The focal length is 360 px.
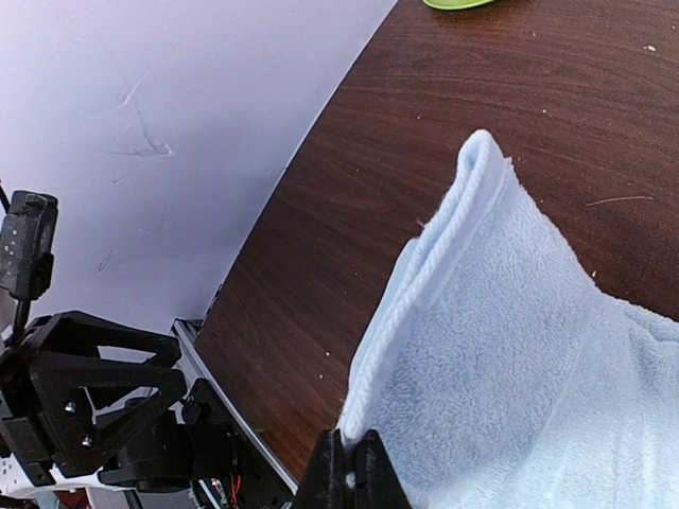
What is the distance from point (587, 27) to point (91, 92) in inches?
21.17

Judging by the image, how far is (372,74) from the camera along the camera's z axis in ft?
1.38

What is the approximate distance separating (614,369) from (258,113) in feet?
1.53

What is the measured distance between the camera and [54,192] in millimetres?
318

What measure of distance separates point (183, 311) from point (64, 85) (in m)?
0.35

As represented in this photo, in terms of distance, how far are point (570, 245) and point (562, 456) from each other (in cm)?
15.0

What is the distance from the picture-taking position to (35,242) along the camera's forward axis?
13.2cm

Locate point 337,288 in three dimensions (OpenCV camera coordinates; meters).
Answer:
(-0.007, 0.035, 0.344)

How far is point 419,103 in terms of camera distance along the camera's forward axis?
0.36 m

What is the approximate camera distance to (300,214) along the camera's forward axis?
407 mm

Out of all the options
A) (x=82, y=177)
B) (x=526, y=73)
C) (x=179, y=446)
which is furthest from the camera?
(x=82, y=177)

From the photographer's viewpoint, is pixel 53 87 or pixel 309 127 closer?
pixel 53 87

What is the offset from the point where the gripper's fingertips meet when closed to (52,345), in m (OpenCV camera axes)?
(-0.163, -0.003, 0.057)

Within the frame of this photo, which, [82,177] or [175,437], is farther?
[82,177]

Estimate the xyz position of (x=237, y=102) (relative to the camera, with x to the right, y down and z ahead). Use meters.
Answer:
(-0.136, -0.190, 0.416)

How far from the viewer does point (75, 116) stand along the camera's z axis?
30.1 cm

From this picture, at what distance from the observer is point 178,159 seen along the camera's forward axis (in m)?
0.40

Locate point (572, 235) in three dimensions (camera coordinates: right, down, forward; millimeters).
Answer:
(170, -12, 232)

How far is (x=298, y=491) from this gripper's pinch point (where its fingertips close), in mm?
32

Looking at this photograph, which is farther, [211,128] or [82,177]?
[211,128]

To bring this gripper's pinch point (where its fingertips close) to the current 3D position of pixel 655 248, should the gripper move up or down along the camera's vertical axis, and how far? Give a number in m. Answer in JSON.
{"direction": "up", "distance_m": 0.057}

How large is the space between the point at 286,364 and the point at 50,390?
24.9 cm

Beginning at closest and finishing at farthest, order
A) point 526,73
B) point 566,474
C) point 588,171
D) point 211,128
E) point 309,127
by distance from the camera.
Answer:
point 566,474 → point 588,171 → point 526,73 → point 211,128 → point 309,127

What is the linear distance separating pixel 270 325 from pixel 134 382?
23.3 cm

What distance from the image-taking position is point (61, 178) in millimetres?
317

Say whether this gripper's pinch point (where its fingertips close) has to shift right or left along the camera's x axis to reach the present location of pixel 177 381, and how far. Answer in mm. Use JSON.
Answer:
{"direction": "left", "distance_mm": 88}

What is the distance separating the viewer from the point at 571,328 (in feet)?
0.65
